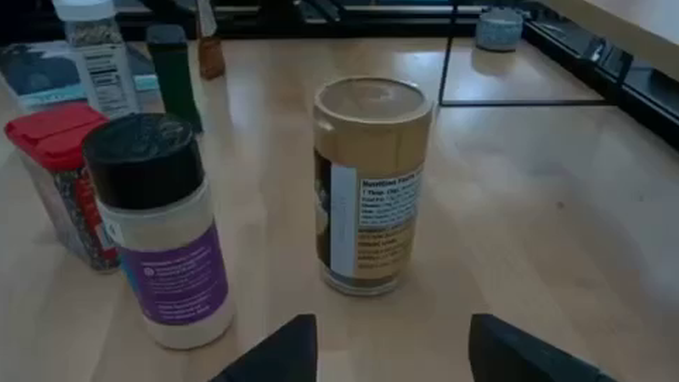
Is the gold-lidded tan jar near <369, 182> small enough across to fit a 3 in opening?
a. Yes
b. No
a
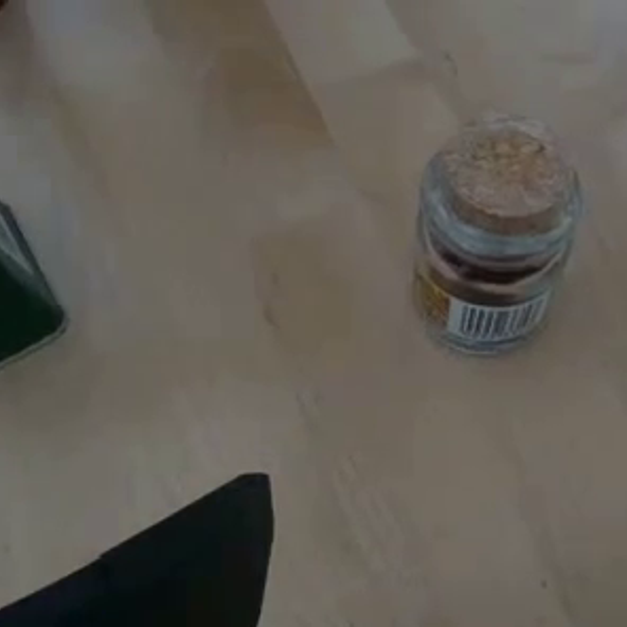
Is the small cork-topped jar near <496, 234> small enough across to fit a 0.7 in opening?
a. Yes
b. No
b
